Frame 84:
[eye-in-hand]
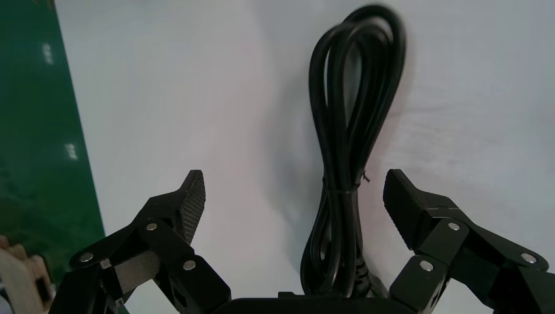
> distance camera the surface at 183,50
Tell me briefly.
The surface at 183,50 sits 224 millimetres from the camera.
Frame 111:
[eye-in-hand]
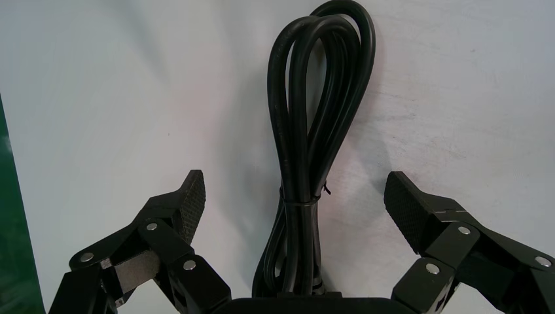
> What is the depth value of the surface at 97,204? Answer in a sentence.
The distance from the camera to the surface at 97,204 is 255 millimetres.
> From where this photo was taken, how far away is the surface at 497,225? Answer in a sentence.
The estimated depth of the surface at 497,225 from the camera is 152 millimetres.
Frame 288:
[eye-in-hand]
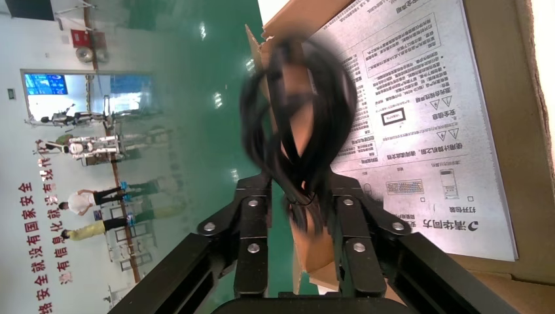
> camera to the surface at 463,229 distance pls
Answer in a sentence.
The range from the camera to the surface at 463,229 is 205 millimetres.
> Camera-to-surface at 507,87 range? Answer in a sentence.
The surface at 507,87 lies at roughly 172 millimetres from the camera.
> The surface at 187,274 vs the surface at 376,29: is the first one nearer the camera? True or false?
True.
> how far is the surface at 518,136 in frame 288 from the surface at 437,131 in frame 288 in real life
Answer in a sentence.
distance from the surface at 437,131 in frame 288 to the surface at 518,136 in frame 288 is roughly 47 millimetres
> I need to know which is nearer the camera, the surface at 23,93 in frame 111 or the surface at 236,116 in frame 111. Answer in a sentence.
Depth-wise, of the surface at 23,93 in frame 111 and the surface at 236,116 in frame 111, the nearer is the surface at 236,116 in frame 111.
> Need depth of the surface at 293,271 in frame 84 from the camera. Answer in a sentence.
The estimated depth of the surface at 293,271 in frame 84 from the camera is 246 millimetres.
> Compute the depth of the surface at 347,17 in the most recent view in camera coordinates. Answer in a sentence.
In camera coordinates, the surface at 347,17 in the most recent view has a depth of 250 millimetres.
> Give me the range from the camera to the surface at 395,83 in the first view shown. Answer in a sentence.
The depth at the surface at 395,83 in the first view shown is 159 millimetres.
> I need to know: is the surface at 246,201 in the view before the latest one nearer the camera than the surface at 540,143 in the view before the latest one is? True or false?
False.
